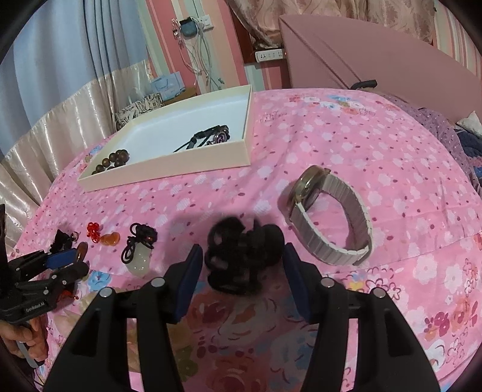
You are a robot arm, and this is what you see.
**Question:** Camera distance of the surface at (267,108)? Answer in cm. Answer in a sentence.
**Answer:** The surface at (267,108) appears at a camera distance of 29.4cm.

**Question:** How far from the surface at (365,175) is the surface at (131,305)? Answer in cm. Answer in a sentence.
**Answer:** The surface at (365,175) lies at a distance from the surface at (131,305) of about 20.5cm.

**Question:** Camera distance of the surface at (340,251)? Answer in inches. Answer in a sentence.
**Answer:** The distance from the camera to the surface at (340,251) is 3.8in.

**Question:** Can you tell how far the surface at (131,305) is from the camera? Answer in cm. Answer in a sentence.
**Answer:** Along the camera's viewing axis, the surface at (131,305) is 6.2cm out.

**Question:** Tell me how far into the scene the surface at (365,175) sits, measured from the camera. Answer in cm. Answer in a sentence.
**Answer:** The surface at (365,175) is at a depth of 15.1cm.

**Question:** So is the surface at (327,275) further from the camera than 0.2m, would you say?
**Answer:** no

